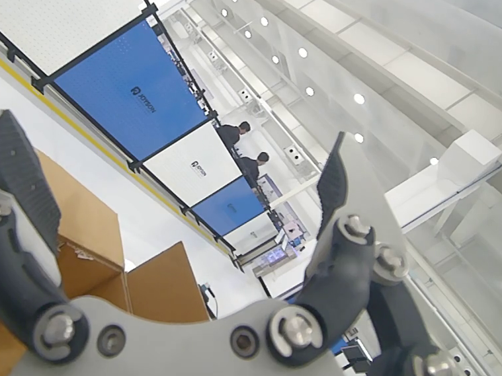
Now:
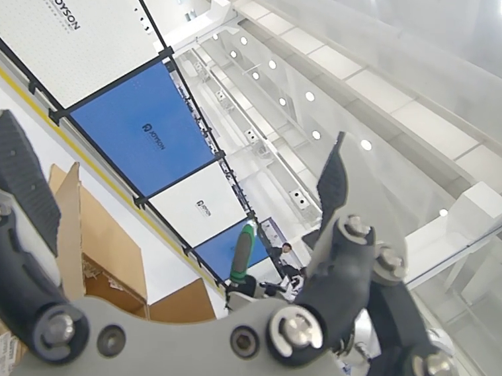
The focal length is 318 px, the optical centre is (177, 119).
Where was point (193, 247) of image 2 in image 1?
[190, 206]
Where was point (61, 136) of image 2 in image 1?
[48, 105]
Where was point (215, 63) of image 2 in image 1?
[206, 23]
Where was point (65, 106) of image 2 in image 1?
[48, 72]
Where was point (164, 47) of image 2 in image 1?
[147, 5]
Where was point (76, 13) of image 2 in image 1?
out of view
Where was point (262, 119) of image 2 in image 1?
[256, 78]
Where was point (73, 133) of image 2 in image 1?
[60, 100]
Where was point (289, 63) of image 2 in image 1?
[281, 19]
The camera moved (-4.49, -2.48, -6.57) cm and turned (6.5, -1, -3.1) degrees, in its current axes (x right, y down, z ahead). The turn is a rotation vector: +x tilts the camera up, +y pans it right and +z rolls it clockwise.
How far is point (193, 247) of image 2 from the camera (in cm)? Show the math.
Match in image 1: (190, 206)
Lens distortion: small
Corrected for the turn = (190, 206) rotated by (-6.5, 1, 3.1) degrees = (190, 247)
Parallax in x = 190 - 193 = -3 px, too small to triangulate
Depth ≈ 462.8 cm
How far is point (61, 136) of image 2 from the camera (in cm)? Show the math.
Match in image 1: (48, 105)
Lens distortion: small
Corrected for the turn = (48, 105) rotated by (-6.5, 1, 3.1) degrees = (54, 134)
Parallax in x = 54 - 61 = -7 px, too small to triangulate
Depth ≈ 271.2 cm
